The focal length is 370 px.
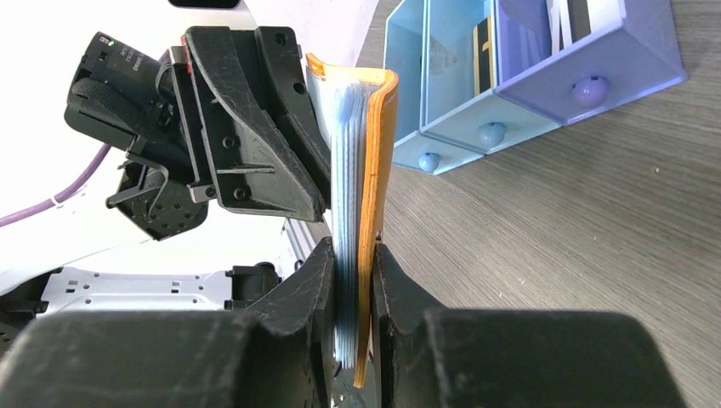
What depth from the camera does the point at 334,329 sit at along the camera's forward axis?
11.1 cm

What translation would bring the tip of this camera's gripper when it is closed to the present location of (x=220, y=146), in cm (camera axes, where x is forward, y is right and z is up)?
(5.6, -7.6, 5.0)

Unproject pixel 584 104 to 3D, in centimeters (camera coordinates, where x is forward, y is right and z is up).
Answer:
(22.1, 13.4, 6.1)

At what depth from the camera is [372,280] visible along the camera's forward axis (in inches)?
4.36

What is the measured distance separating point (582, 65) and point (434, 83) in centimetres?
12.8

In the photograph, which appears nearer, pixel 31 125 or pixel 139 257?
pixel 31 125

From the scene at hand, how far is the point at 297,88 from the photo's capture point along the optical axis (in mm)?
210

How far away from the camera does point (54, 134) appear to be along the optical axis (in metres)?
0.581

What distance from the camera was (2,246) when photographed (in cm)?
31.7

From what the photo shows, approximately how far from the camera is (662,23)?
0.205 metres

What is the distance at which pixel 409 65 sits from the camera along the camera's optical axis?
39.3cm

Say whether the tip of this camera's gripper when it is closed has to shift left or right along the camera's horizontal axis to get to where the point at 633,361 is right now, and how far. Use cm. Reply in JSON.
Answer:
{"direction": "right", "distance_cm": 2.7}

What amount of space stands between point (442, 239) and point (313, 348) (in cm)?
31.5

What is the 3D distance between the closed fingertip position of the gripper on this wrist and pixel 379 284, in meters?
0.053

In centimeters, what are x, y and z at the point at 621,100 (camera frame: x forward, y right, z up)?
(23.5, 16.7, 6.7)

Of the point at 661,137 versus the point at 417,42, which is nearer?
the point at 661,137

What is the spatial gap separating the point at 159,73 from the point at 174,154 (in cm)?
6.6

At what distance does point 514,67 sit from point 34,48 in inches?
25.97

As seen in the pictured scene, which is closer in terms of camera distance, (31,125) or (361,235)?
(361,235)

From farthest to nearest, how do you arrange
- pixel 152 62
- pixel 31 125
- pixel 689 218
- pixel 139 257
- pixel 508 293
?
pixel 139 257 > pixel 31 125 > pixel 508 293 > pixel 152 62 > pixel 689 218

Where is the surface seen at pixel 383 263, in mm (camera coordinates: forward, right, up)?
(113, 7, -18)

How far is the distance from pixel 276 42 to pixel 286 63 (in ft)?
0.045

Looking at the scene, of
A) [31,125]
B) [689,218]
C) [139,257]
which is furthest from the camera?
[139,257]

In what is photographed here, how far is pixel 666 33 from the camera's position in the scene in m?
0.204

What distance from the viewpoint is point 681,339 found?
0.190 metres

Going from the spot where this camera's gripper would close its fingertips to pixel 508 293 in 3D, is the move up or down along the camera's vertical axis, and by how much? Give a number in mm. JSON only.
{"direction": "down", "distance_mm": 53}

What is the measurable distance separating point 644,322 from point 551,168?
11.8cm
